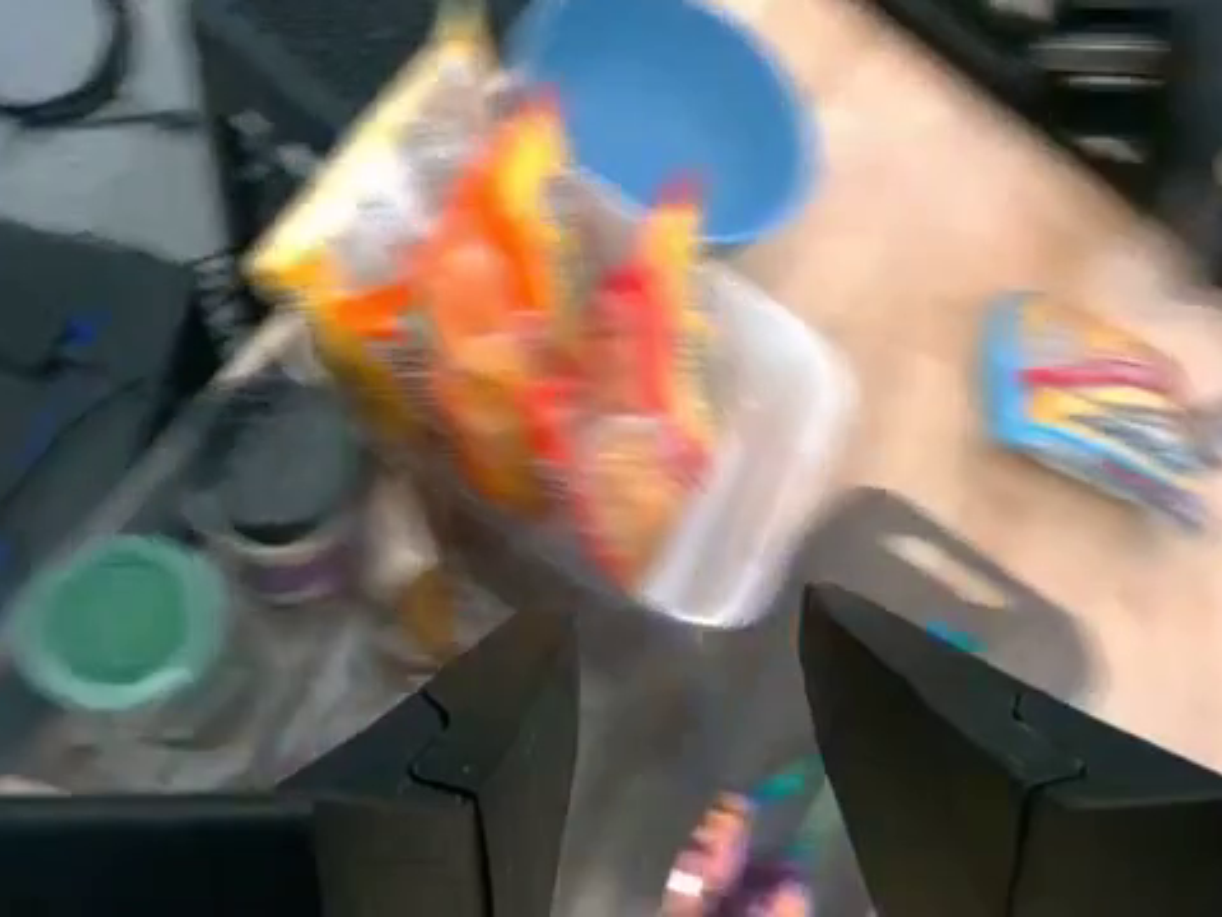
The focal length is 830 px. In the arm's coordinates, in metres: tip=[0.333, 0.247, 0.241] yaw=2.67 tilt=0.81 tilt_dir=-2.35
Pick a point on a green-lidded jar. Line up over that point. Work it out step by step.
Green-lidded jar: pixel (118, 617)
Where the gripper would land: (443, 754)
Offset right in the picture ~ -0.097 m
Offset up in the picture ~ 0.021 m
Picture right, in the arm's axes = (cos(yaw), sin(yaw)) = (cos(2.67), sin(2.67)) = (-0.891, 0.454)
Picture up, in the arm's axes = (-sin(yaw), cos(yaw)) = (-0.454, -0.891)
Move = offset right * picture right + offset up * picture up = -0.097 * (-0.891, 0.454) + 0.021 * (-0.454, -0.891) = (0.077, -0.063) m
New position = tip + move = (0.333, 0.247) + (0.077, -0.063) = (0.410, 0.184) m
Distance to move = sqrt(0.077**2 + (-0.063)**2) = 0.099 m
Lined up before the move (within 0.02 m)? 0.099 >= 0.02, so no
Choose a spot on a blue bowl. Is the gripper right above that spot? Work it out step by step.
Blue bowl: pixel (675, 103)
Where the gripper would land: (443, 754)
Offset right in the picture ~ 0.088 m
Offset up in the picture ~ 0.323 m
Picture right, in the arm's axes = (cos(yaw), sin(yaw)) = (cos(2.67), sin(2.67)) = (-0.891, 0.454)
Picture up, in the arm's axes = (-sin(yaw), cos(yaw)) = (-0.454, -0.891)
Move = offset right * picture right + offset up * picture up = 0.088 * (-0.891, 0.454) + 0.323 * (-0.454, -0.891) = (-0.225, -0.248) m
New position = tip + move = (0.333, 0.247) + (-0.225, -0.248) = (0.108, -0.001) m
Distance to move = sqrt((-0.225)**2 + (-0.248)**2) = 0.335 m
Lined up (within 0.02 m)? 0.335 >= 0.02, so no
